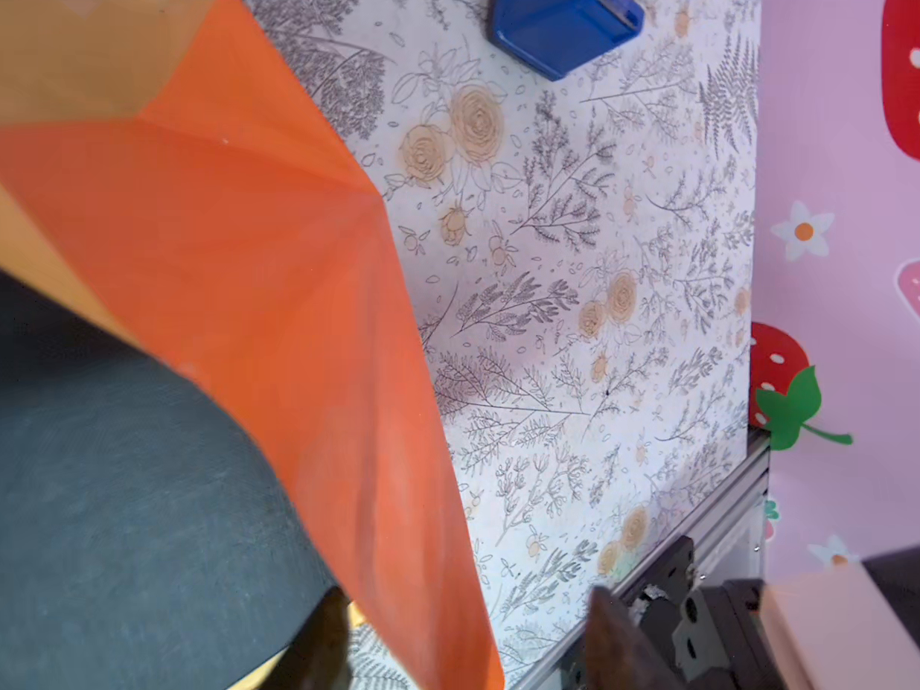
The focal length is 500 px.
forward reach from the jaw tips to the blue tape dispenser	22.4 centimetres.
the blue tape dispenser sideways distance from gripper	5.2 centimetres right.
